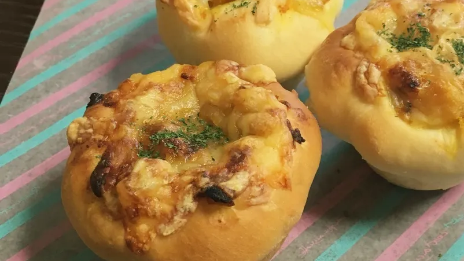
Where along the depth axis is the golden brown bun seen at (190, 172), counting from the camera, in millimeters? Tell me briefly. It's roughly 240 mm from the lens.
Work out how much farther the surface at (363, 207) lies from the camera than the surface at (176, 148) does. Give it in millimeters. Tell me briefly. Roughly 40 mm.
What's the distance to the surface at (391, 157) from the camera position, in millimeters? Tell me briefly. Maybe 258 mm.
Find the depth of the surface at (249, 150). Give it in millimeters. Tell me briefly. Around 241 mm.
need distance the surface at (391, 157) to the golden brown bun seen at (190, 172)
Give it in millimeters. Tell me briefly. Roughly 65 mm in a straight line.
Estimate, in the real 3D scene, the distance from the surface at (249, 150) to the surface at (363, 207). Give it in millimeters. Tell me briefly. I get 62 mm.
